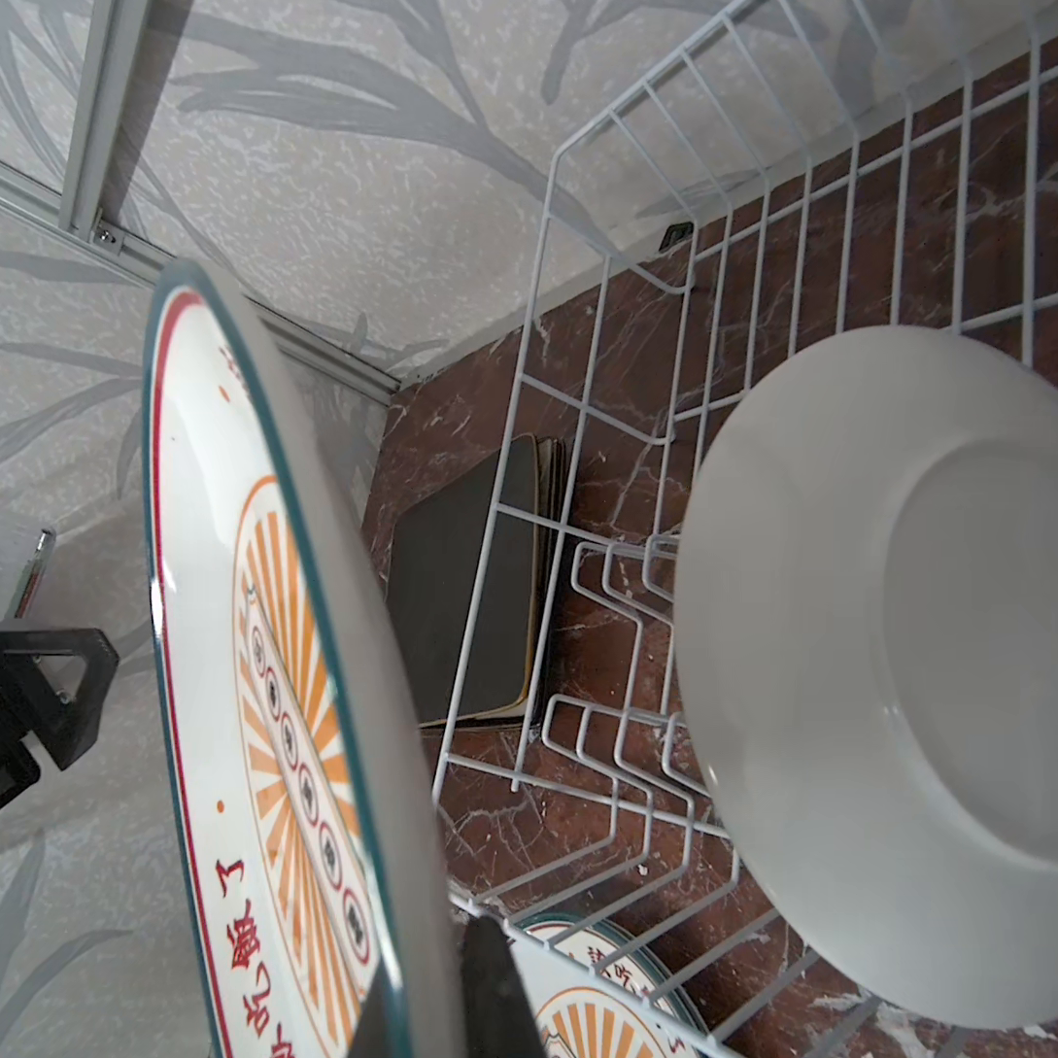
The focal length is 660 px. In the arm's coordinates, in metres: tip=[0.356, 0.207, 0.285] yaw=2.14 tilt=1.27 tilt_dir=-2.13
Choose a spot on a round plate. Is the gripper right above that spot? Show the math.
Round plate: pixel (942, 630)
Where the gripper would land: (910, 973)
Gap right in the picture ~ 0.041 m
Gap up in the picture ~ 0.073 m
Picture right, in the arm's axes = (cos(yaw), sin(yaw)) = (cos(2.14), sin(2.14)) = (-0.539, 0.842)
Picture up, in the arm's axes = (-sin(yaw), cos(yaw)) = (-0.842, -0.539)
Move = gap right * picture right + gap up * picture up = 0.041 * (-0.539, 0.842) + 0.073 * (-0.842, -0.539) = (-0.084, -0.005) m
New position = tip + move = (0.356, 0.207) + (-0.084, -0.005) = (0.272, 0.202) m
Length of the move = sqrt((-0.084)**2 + (-0.005)**2) = 0.084 m
Lined up (within 0.02 m)? 0.084 >= 0.02, so no
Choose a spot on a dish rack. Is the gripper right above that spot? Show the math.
Dish rack: pixel (612, 751)
Where the gripper would land: (910, 973)
Gap right in the picture ~ -0.176 m
Gap up in the picture ~ 0.126 m
Picture right, in the arm's axes = (cos(yaw), sin(yaw)) = (cos(2.14), sin(2.14)) = (-0.539, 0.842)
Picture up, in the arm's axes = (-sin(yaw), cos(yaw)) = (-0.842, -0.539)
Move = gap right * picture right + gap up * picture up = -0.176 * (-0.539, 0.842) + 0.126 * (-0.842, -0.539) = (-0.011, -0.216) m
New position = tip + move = (0.356, 0.207) + (-0.011, -0.216) = (0.345, -0.009) m
Length of the move = sqrt((-0.011)**2 + (-0.216)**2) = 0.216 m
Lined up (within 0.02 m)? 0.216 >= 0.02, so no
